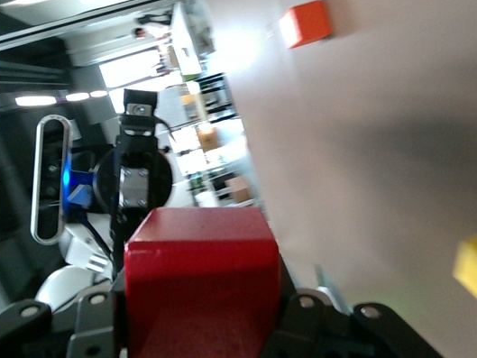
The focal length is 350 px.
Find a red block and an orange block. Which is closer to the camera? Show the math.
Red block: pixel (202, 265), depth ≈ 11.5 cm
Orange block: pixel (305, 23), depth ≈ 47.5 cm
Comparison: 11.5 < 47.5
Answer: red block
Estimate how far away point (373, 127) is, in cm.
45.7
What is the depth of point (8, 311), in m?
0.105
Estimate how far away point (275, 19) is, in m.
0.677
